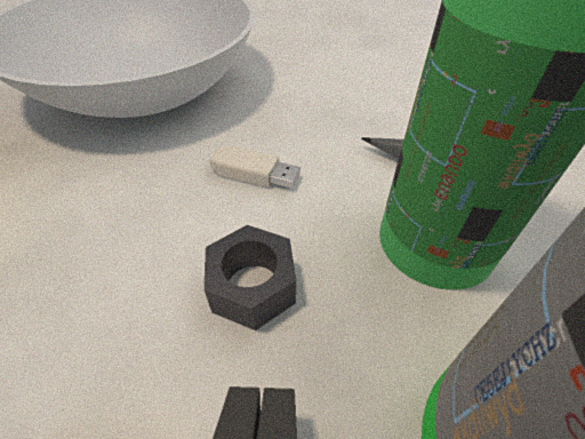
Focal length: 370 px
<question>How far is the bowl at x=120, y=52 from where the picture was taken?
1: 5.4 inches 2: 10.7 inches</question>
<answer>2</answer>
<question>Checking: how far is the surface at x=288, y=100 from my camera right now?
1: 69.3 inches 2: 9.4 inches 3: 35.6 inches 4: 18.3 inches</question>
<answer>2</answer>
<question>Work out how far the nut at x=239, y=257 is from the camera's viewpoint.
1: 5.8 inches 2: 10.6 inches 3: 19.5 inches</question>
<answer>1</answer>
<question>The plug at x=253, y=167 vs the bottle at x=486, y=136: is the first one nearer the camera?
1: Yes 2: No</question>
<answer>2</answer>
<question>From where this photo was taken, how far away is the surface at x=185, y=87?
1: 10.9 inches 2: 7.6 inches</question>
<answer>2</answer>
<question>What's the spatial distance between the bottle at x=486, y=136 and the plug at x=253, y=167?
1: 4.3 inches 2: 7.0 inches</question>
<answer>1</answer>
